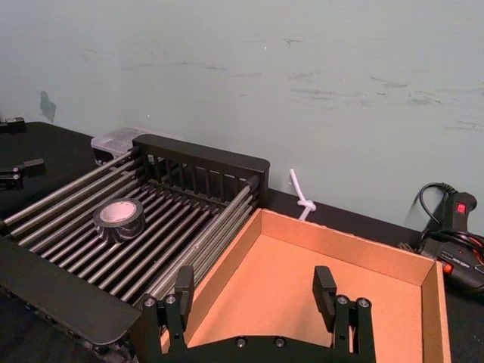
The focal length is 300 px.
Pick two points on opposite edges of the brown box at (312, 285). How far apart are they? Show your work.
Physical size ≈ 21.5 cm
Edges: (206, 276), (444, 297)
Apparent size = √((444 - 206)² + (297 - 276)²) = 239 px
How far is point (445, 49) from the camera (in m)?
0.302
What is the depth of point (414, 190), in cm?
38.2
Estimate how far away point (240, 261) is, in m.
0.347
